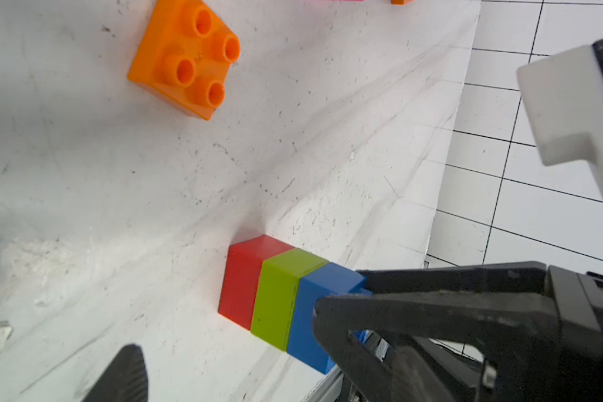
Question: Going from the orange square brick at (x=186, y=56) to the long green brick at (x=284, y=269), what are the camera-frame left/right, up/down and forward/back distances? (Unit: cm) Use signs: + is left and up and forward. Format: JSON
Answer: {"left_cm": -3.0, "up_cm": -7.5, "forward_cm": 5.1}

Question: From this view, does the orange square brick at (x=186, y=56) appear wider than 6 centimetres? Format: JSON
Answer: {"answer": false}

